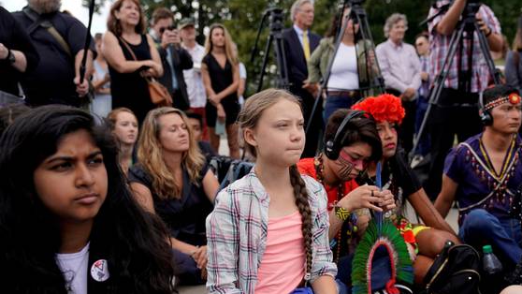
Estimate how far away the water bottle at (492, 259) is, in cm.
268.6
